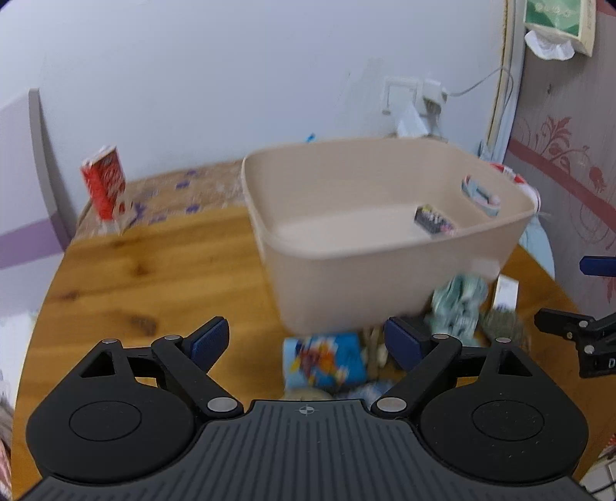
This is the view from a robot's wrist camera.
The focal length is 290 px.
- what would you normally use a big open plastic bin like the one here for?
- it's normally used for holding or storing things.
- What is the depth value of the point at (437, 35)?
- About 0.480m
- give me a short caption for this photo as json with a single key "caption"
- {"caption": "a black robot gripper over a wooden table with a big white bin and assorted small items"}
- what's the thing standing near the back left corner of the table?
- a red carton
